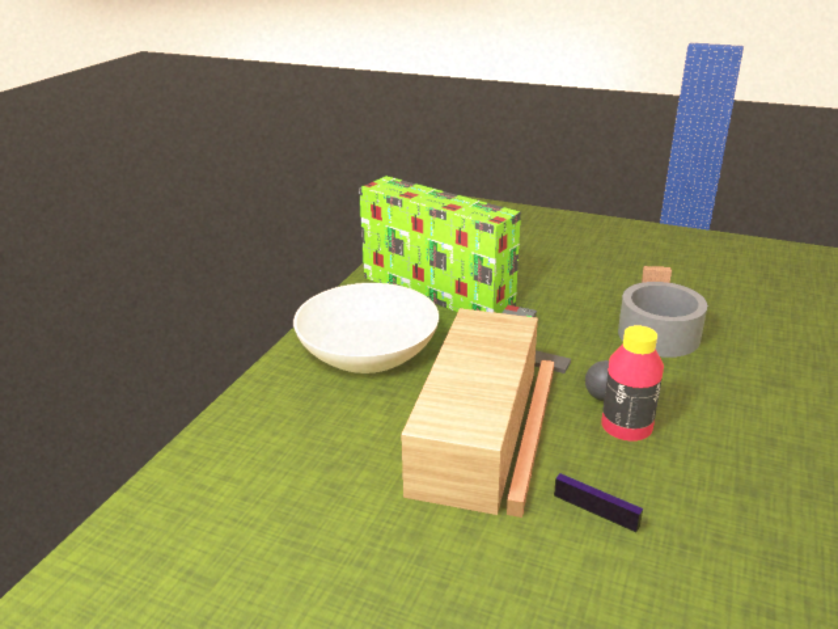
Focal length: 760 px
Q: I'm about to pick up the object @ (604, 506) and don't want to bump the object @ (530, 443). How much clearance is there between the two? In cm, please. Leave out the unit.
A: 2.4
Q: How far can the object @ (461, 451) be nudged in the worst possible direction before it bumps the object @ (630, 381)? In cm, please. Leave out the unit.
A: 7.9
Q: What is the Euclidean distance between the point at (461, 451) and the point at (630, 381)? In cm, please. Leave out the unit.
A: 18.8
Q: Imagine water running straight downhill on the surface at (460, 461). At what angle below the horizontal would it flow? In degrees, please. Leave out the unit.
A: 90
